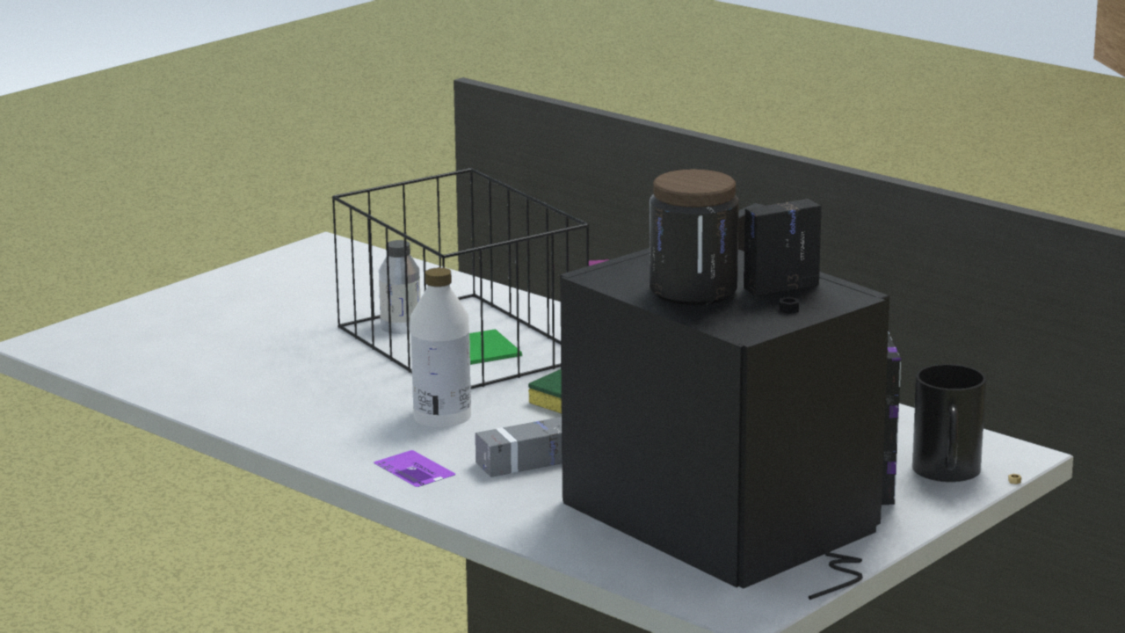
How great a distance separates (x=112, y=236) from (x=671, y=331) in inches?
154.72

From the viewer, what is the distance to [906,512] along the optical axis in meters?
2.643

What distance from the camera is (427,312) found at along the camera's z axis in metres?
2.829

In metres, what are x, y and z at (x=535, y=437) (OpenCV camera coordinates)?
(-0.030, 0.133, 2.744)

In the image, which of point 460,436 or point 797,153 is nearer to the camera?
point 460,436

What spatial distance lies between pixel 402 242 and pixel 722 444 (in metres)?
0.813

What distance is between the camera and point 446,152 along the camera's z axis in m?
6.829

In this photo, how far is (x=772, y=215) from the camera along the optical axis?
8.190ft

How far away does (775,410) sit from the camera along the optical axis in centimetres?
243.9

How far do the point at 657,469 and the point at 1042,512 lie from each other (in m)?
0.828

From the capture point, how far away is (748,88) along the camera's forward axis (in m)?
7.413

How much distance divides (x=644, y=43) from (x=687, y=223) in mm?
5517

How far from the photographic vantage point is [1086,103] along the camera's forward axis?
7228mm

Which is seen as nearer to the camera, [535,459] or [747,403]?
[747,403]

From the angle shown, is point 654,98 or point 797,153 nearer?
point 797,153

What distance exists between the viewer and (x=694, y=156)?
3.400 meters

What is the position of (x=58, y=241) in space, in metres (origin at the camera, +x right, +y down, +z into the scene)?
(-1.249, -0.186, 6.155)
